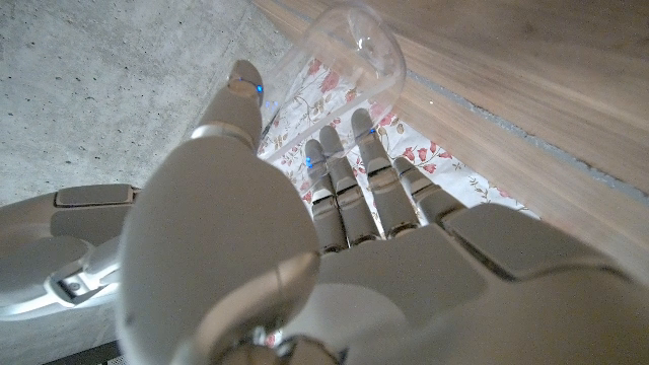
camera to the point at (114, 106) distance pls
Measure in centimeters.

57.7cm

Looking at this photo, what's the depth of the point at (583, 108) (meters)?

0.124m

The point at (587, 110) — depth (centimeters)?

12.2cm

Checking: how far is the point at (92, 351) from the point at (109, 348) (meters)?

0.059m

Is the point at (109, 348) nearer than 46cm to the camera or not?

no

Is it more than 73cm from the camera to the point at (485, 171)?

no

